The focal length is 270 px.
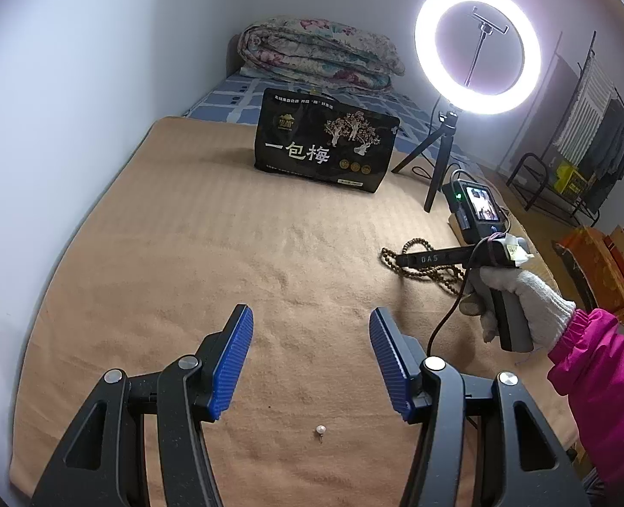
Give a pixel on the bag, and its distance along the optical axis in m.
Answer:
(326, 152), 0.433 m

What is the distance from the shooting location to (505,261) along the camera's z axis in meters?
0.218

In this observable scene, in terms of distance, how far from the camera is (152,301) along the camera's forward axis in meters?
0.252

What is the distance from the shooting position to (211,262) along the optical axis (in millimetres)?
305

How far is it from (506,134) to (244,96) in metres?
2.080

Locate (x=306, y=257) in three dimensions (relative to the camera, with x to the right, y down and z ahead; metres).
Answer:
(-0.007, 0.005, 0.345)

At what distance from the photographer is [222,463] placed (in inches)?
6.73

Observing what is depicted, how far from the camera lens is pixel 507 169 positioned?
1.841 metres

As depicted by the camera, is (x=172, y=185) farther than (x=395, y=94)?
No

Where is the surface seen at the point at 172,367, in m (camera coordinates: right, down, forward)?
(-0.045, 0.037, 0.072)

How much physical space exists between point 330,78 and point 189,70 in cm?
66.2

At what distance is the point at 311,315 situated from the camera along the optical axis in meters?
0.292

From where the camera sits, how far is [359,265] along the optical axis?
35.5 cm

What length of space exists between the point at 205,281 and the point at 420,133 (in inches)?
36.97

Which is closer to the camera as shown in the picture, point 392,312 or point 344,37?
point 392,312

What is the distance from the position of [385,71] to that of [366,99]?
17.2 cm

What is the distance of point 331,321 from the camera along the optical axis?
292 mm

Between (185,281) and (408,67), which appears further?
(408,67)
